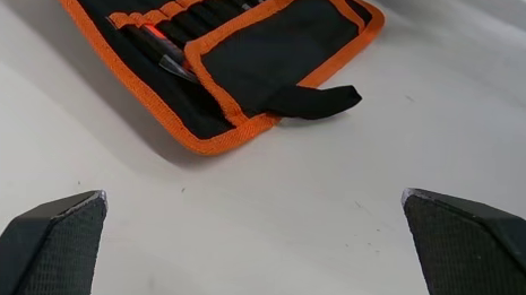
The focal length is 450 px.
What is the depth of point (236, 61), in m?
0.232
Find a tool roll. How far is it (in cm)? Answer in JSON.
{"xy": [220, 32], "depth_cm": 23.9}
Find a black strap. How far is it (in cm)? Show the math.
Location: (298, 102)
Opposite edges: (312, 88), (312, 119)
Apparent span = 119 - 88 = 31 px
Real span ≈ 1.5 cm
Distance from the camera = focal length * real span / apparent span = 450 * 1.5 / 31 = 21.8 cm
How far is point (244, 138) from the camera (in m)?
0.201
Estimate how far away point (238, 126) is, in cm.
20.3
